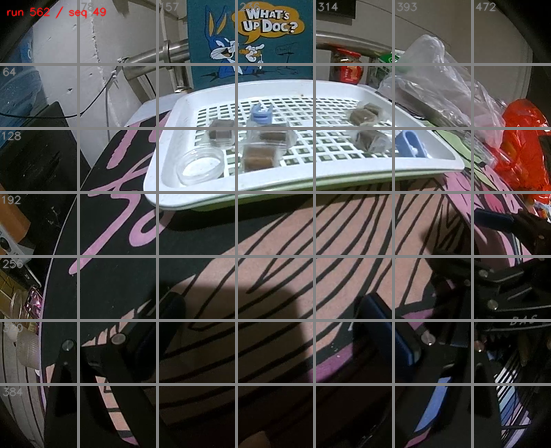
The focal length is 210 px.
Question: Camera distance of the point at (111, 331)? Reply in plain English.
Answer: The depth is 9.6cm.

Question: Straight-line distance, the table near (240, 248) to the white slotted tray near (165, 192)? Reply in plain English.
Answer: I'd say 6.0cm.

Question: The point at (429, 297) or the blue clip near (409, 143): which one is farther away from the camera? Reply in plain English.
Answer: The blue clip near (409, 143) is the farther one.

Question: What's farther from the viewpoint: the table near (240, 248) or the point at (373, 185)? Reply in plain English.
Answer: The point at (373, 185), it's more distant.

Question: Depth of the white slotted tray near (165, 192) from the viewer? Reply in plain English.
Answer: Looks like 11.6cm.

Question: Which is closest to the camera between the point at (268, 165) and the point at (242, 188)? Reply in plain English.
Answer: The nearer one is the point at (242, 188).

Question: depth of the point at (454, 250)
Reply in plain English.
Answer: The depth is 13.0cm.

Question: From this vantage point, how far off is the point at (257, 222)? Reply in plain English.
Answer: The depth is 14.9cm.

